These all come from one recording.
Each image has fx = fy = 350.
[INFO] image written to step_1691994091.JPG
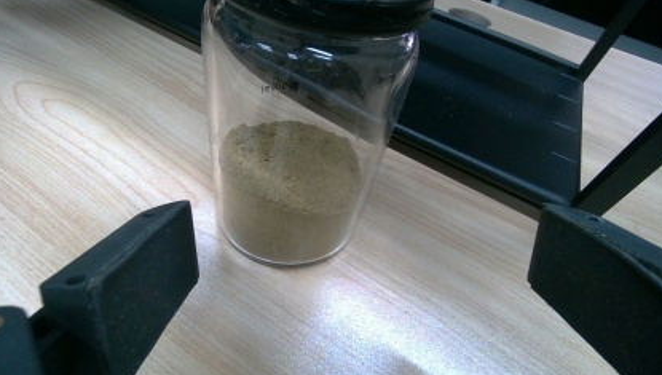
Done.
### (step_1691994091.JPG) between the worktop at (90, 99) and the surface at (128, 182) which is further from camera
the worktop at (90, 99)

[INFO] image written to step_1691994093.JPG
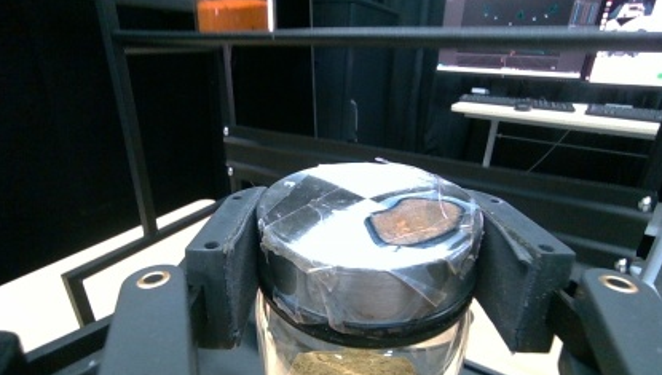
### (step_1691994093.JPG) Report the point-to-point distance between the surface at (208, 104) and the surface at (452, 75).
~133.4 centimetres

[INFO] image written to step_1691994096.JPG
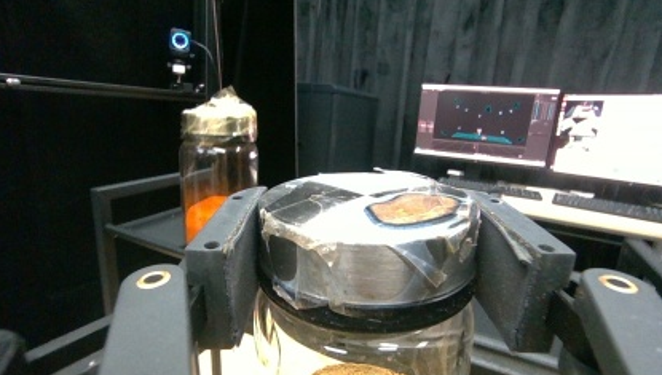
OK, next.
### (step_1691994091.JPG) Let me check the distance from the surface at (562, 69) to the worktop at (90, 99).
~21.7 centimetres

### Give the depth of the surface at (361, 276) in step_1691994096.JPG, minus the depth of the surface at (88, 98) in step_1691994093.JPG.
-102.5 centimetres

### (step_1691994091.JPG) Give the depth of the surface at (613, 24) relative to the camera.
~17.0 centimetres

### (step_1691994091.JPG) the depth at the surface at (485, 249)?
~10.0 centimetres

